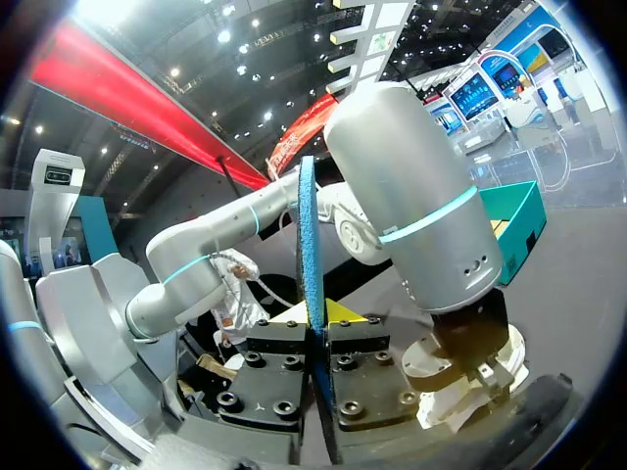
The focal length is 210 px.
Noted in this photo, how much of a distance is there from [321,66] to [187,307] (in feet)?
22.722

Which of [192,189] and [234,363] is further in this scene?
[192,189]

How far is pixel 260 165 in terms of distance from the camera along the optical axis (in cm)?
697.0

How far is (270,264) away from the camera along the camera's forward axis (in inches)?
109.17

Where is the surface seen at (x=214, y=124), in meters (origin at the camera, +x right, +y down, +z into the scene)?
(-3.194, -3.104, 5.276)

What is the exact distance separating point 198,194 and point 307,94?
16.205ft

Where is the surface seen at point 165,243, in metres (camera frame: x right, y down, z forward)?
(-0.308, 0.035, 0.335)

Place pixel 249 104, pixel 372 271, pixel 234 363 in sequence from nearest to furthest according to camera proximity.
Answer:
pixel 234 363 < pixel 372 271 < pixel 249 104

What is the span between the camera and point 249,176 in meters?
6.507

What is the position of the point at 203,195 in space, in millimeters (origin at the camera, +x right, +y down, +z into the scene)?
(-3802, -1012, 6105)

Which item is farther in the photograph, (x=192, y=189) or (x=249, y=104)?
(x=192, y=189)

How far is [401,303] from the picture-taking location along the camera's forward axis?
643 millimetres

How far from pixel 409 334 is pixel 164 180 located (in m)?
7.661

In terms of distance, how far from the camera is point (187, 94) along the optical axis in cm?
380.1

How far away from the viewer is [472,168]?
4563 millimetres

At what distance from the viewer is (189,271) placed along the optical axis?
0.343m

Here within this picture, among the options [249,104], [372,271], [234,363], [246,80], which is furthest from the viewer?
[249,104]

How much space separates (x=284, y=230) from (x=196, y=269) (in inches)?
94.82

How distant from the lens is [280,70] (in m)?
4.617

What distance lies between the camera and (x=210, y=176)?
6.132 m

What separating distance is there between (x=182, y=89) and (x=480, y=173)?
815.3 cm

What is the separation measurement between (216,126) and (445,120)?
8201 mm

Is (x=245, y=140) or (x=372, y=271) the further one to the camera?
(x=245, y=140)
